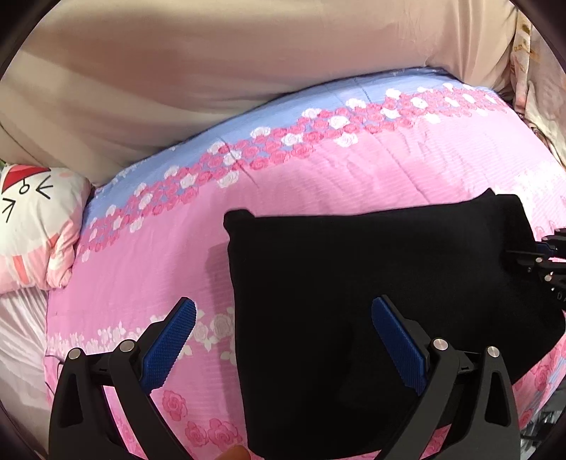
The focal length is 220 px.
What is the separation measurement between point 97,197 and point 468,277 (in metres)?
0.77

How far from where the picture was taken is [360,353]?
5.81 inches

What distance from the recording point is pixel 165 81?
266mm

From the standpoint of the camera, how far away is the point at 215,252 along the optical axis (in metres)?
0.25

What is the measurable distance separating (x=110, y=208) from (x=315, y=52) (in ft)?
1.77

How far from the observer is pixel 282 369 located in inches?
6.16

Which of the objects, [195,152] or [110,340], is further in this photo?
[195,152]

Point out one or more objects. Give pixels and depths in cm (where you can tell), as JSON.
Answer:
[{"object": "white cartoon pillow", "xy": [32, 219]}, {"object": "pink rose-print quilt", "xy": [318, 177], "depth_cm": 27.4}, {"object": "black knit folded pants", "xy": [371, 283], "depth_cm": 16.9}]

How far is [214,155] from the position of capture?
36.5cm

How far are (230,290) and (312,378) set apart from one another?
0.12m

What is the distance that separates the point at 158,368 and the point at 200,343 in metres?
0.15

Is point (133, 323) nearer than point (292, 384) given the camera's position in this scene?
No

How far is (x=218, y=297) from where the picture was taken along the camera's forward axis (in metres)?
0.22

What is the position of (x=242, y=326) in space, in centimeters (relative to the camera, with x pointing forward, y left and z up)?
(18.5, 3.8, -8.1)

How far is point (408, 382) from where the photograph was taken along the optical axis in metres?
0.06

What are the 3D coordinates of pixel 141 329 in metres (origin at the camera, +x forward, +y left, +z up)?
(0.222, 0.185, -0.119)

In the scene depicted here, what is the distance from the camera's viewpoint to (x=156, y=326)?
0.08 meters

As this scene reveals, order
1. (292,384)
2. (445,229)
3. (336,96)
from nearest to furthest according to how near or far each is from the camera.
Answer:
(292,384) < (445,229) < (336,96)
